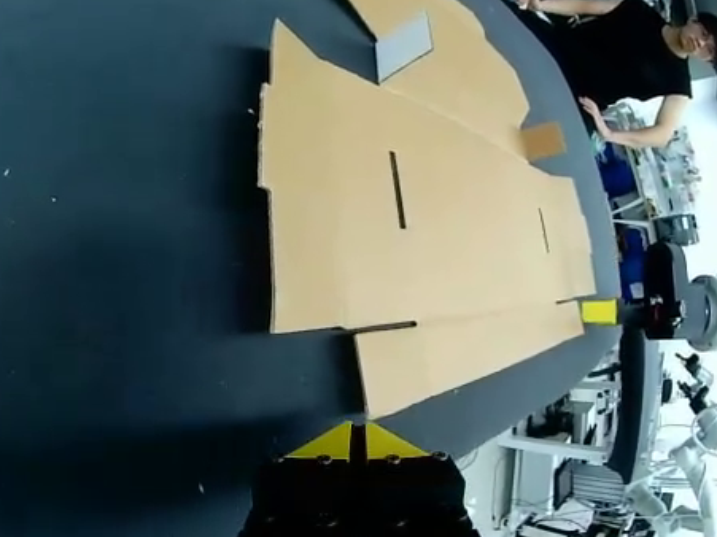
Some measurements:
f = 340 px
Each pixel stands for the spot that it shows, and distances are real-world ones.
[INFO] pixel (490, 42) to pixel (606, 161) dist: 4.427 metres
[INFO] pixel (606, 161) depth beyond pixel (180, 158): 3.222 metres
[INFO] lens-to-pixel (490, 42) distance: 0.327 metres
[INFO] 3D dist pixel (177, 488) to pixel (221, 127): 0.138 metres
